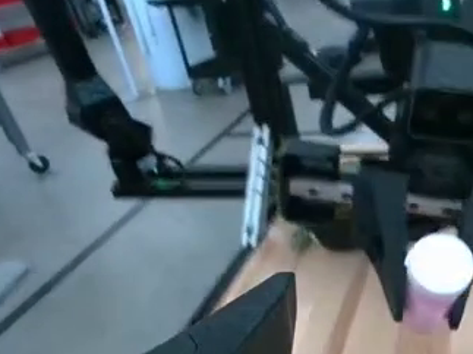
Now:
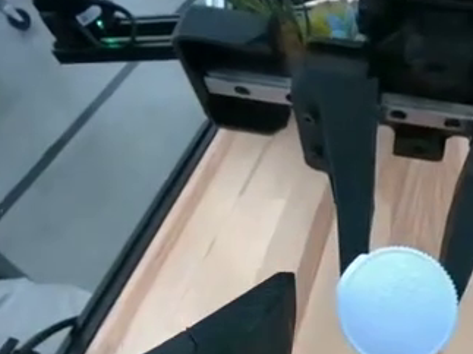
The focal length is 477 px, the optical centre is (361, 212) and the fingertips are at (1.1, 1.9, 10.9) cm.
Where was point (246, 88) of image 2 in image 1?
[316, 190]
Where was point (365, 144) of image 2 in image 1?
[399, 217]
